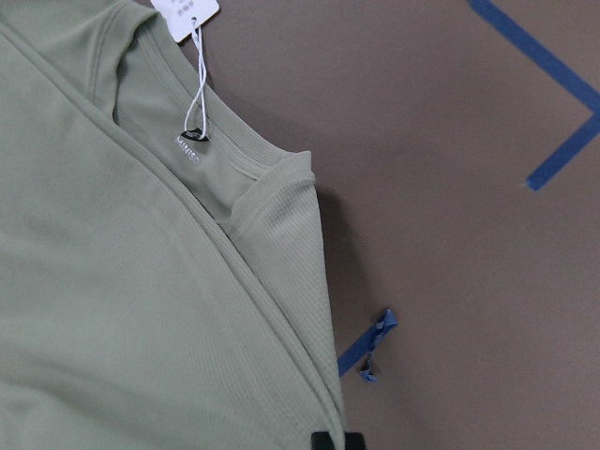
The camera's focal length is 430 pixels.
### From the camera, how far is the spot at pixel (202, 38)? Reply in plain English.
Roughly 30.2 cm from the viewpoint.

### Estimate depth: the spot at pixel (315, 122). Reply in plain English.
Around 28.4 cm.

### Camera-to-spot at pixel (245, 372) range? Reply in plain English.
About 22.6 cm from the camera.

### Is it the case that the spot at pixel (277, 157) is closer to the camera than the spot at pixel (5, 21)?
Yep.

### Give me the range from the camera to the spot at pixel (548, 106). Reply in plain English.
The camera is 25.3 cm from the spot at pixel (548, 106).

